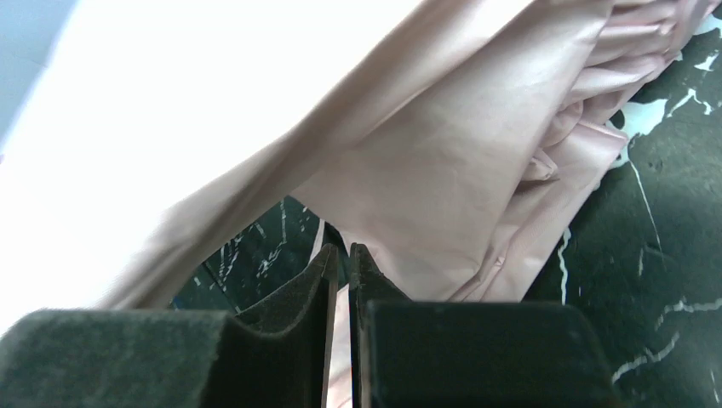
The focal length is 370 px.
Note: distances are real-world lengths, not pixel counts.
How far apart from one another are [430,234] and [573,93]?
0.078 m

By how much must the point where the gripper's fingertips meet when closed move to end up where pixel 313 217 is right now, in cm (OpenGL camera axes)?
(-2.4, 1.1, -9.5)

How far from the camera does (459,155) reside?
14.4cm

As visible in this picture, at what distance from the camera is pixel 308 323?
0.271 feet

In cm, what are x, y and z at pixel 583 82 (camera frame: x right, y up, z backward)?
(8.0, 4.5, -13.1)

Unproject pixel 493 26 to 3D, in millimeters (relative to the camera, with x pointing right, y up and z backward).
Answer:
(40, 56, -112)

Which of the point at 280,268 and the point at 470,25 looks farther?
the point at 280,268

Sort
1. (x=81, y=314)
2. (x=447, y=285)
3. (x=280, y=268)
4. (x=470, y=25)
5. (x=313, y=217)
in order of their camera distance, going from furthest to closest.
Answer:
(x=280, y=268) → (x=313, y=217) → (x=447, y=285) → (x=470, y=25) → (x=81, y=314)

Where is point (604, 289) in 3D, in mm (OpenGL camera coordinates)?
(94, -31, -141)

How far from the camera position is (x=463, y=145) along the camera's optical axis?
0.142 m

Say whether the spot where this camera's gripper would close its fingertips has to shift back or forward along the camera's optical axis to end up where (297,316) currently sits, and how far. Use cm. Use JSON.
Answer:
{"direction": "back", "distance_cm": 7.4}

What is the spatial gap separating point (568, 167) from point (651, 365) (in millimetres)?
78

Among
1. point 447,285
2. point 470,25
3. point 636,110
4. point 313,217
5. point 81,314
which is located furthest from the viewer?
point 313,217

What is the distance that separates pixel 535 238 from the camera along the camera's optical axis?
0.152m

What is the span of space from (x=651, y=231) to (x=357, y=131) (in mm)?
112

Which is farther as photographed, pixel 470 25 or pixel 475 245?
pixel 475 245

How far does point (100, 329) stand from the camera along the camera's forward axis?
3.2cm

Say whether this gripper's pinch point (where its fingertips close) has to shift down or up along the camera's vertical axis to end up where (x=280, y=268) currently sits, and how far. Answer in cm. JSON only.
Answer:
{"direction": "down", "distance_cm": 2.6}

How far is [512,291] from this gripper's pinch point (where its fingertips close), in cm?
7.5

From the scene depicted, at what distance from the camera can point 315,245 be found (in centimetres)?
24.0

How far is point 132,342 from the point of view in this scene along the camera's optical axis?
31 millimetres

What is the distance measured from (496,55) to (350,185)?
8.0cm

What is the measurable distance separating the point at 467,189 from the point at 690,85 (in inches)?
3.24

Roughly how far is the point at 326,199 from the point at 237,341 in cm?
14.0

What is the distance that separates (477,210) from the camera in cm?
15.0

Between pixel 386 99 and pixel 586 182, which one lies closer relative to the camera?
pixel 386 99

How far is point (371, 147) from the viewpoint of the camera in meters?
0.154
